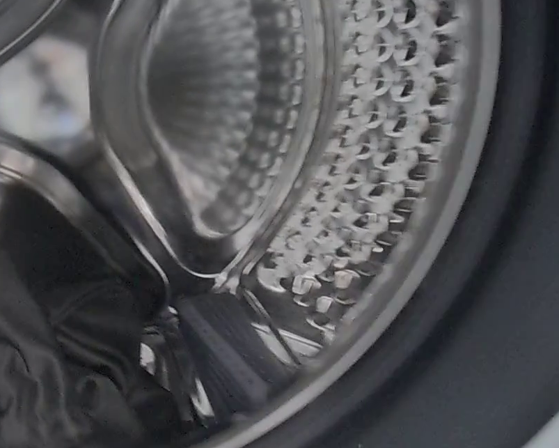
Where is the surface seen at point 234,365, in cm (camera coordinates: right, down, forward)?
(-3.0, 10.6, 25.9)

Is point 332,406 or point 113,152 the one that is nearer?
point 332,406

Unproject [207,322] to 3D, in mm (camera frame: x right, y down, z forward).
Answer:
(-62, 88, 309)

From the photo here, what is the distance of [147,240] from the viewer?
325mm

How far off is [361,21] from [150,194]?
234mm

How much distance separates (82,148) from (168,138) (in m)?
0.078

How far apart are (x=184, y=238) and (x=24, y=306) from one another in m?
0.191

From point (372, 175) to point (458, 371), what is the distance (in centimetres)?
20.5

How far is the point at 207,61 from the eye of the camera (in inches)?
11.97

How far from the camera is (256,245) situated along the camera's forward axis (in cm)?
38.7

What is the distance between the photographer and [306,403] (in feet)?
0.500

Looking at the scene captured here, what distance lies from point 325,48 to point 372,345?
0.907 ft

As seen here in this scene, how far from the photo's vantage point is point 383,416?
0.133 meters

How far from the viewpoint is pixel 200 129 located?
32.6 cm

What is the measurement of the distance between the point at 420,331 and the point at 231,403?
16.5 centimetres

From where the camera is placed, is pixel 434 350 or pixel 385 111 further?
pixel 385 111

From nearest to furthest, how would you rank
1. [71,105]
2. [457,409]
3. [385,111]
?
[457,409] < [71,105] < [385,111]

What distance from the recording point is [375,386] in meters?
0.141

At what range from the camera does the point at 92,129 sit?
250mm

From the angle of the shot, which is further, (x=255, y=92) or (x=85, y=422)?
(x=255, y=92)

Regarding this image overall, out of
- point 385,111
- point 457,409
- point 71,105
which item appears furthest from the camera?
point 385,111

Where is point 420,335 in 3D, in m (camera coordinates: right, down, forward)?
(0.056, 0.041, 0.139)

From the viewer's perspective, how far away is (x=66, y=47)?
8.26 inches
